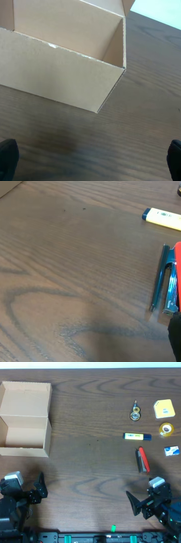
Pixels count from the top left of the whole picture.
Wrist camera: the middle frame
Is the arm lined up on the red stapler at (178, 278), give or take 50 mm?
no
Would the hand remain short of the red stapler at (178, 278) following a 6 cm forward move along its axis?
yes
